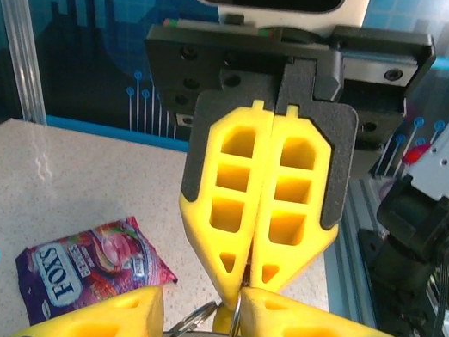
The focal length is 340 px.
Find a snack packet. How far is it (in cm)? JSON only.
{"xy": [94, 260], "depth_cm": 39.6}
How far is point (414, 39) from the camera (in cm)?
11.2
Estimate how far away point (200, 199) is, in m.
0.106
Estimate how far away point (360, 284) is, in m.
0.441
